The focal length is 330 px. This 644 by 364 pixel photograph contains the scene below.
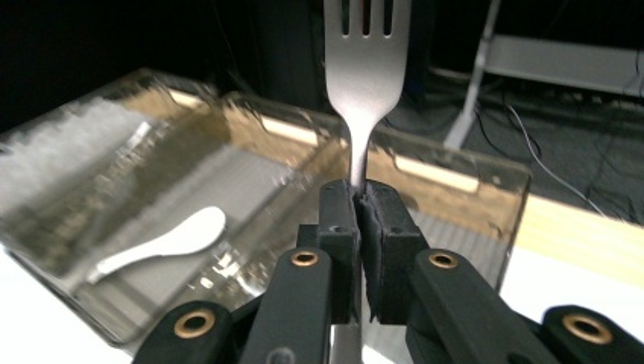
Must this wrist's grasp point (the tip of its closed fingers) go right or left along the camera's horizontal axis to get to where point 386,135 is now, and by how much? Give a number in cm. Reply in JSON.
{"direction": "right", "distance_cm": 5.5}

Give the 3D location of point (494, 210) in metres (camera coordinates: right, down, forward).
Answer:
(0.159, 0.025, 0.301)

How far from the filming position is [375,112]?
10.1cm

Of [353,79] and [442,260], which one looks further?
[353,79]

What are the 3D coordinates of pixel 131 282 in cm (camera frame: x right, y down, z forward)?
(-17.7, 9.3, 30.6)

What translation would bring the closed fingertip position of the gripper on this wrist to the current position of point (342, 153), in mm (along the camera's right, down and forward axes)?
(12, -36, 204)

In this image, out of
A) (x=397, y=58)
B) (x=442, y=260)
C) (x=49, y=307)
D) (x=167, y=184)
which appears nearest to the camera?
(x=442, y=260)

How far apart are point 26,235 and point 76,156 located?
0.119 metres

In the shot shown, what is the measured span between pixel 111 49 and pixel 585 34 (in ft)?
5.034

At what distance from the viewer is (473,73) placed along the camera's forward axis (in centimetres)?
145.4

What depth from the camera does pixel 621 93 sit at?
125.3 cm

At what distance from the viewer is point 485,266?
0.289m

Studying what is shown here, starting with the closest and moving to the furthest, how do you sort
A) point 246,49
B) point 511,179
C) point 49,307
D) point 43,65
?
point 511,179, point 49,307, point 43,65, point 246,49

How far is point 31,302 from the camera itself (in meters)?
0.302

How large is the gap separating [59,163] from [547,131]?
161.0 cm

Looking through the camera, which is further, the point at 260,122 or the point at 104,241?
the point at 260,122

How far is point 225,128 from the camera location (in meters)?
0.434

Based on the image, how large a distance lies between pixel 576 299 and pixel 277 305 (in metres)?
0.299

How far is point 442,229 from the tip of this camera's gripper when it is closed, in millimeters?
238

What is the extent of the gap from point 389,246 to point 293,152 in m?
0.337

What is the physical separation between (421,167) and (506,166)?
7.4 cm

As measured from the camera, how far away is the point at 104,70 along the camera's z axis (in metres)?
0.688

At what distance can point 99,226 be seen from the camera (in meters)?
0.354

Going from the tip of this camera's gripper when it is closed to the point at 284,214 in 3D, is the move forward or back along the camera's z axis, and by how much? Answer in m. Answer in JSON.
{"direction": "forward", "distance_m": 0.146}

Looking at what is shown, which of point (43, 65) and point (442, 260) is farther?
point (43, 65)

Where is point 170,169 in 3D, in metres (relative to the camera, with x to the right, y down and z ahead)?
(-0.178, -0.017, 0.389)

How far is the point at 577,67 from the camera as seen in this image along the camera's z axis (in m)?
1.260
